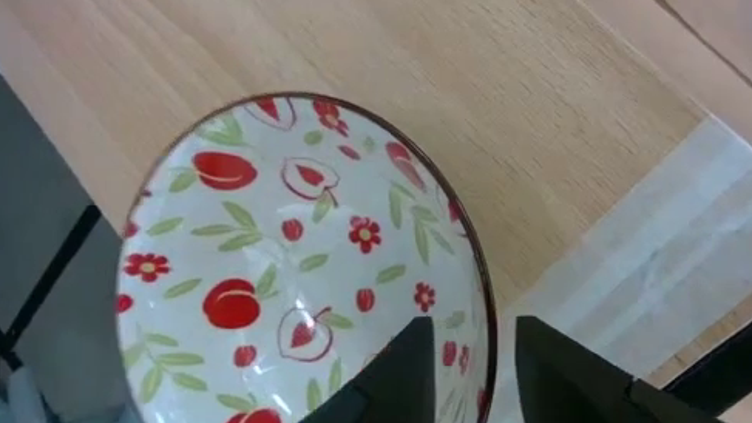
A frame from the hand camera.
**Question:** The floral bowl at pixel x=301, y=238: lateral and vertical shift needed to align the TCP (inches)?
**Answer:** Correction is 2.3 inches left and 0.1 inches up.

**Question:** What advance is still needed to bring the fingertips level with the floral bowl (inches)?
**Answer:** 2.7 inches forward.

